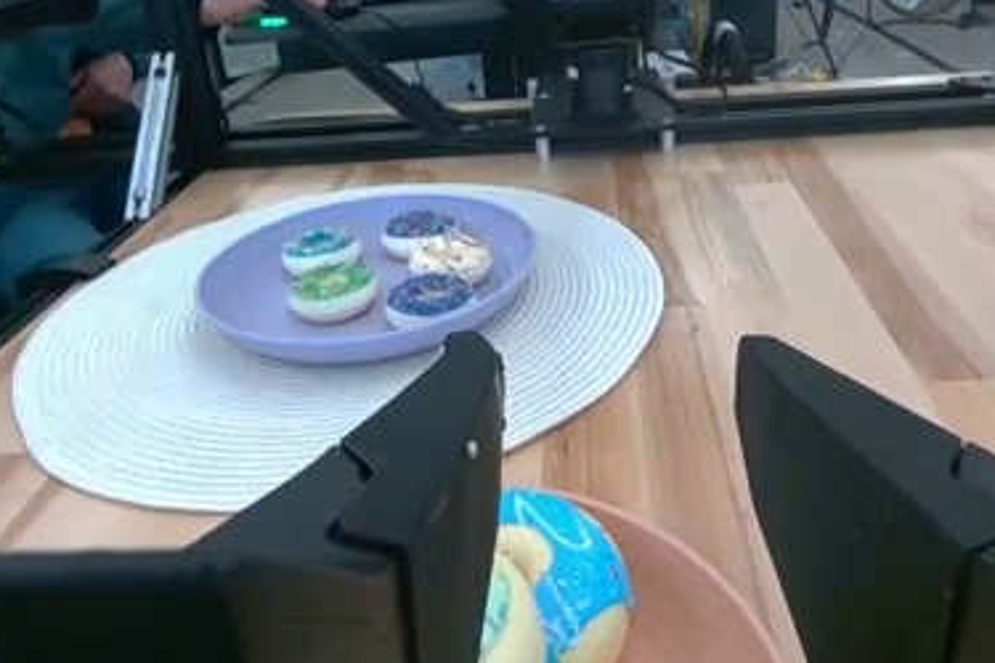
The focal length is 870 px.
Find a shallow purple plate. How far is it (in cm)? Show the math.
Position in the image: (237, 293)
Edges: (201, 305), (531, 255)
Apparent size = sqrt((531 - 201)^2 + (305 - 255)^2) = 334 px
Physical size: about 18.5 cm
Distance = focal length * physical size / apparent size = 870 * 18.5 / 334 = 48.2 cm
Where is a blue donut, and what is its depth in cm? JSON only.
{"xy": [579, 576], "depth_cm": 25.7}
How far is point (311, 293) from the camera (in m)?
0.50
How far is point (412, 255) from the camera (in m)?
0.51
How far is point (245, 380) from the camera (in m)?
0.43
